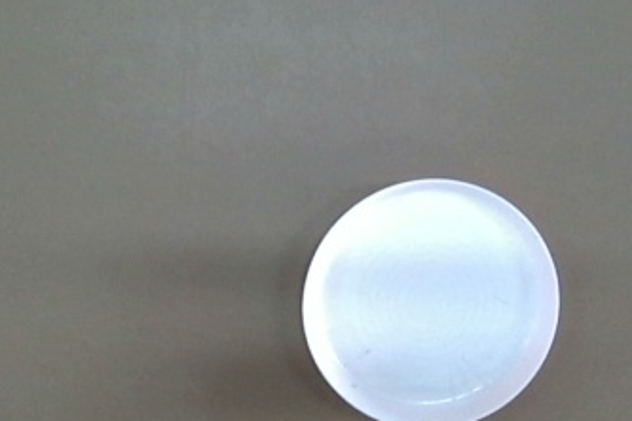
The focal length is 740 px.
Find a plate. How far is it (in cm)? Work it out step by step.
Position in the image: (431, 289)
Endpoints: (340, 395), (521, 214)
Size in the image = √((521 - 340)² + (395 - 214)²) = 256 px
True size ≈ 18.6 cm
Distance = focal length · true size / size in the image = 740 · 18.6 / 256 = 53.8 cm
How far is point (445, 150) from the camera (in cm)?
53.2
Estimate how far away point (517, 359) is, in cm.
54.7
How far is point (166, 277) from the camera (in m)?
0.54
